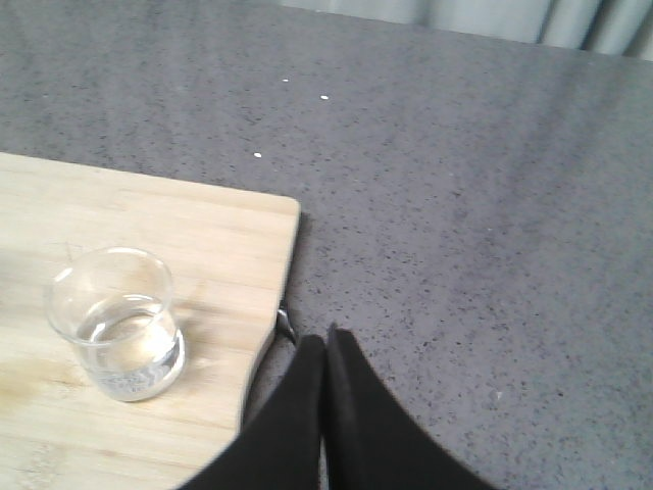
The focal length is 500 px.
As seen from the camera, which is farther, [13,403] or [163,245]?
[163,245]

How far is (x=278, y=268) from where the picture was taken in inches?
11.60

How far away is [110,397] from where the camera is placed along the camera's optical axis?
9.25 inches

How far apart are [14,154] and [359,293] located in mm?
268

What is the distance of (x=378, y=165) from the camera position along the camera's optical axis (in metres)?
0.40

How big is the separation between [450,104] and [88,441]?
1.274ft

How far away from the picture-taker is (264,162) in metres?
0.38

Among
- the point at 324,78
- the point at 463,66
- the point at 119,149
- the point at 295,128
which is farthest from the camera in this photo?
the point at 463,66

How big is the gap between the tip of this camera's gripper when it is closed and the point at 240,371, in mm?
146

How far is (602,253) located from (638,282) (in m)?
0.03

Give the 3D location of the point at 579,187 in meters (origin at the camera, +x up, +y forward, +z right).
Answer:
(0.037, 0.401, 0.198)

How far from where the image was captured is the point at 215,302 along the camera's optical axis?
276 mm

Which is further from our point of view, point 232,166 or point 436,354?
point 232,166

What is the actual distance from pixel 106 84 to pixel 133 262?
0.27 m

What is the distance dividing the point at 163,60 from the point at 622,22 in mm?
482

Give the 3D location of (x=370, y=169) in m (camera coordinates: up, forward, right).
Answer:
(0.050, 0.391, 0.032)

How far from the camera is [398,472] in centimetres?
6.4

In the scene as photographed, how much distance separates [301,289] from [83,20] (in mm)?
383

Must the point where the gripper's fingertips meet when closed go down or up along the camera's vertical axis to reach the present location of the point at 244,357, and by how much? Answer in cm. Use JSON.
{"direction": "down", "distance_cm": 3.1}

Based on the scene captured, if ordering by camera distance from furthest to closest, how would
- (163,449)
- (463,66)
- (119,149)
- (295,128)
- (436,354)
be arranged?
(463,66) > (295,128) > (119,149) > (436,354) > (163,449)

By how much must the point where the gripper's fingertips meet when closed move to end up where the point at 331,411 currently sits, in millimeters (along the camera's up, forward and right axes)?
(-1, -25, 0)

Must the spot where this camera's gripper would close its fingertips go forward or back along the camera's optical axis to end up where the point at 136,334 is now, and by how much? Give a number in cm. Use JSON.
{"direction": "forward", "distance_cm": 8.8}

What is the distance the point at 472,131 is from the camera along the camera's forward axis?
1.440ft

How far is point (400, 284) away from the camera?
31.9 cm

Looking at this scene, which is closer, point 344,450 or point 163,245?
point 344,450

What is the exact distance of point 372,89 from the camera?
0.47 meters

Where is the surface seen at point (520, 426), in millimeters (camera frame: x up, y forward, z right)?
(-101, 265, 100)
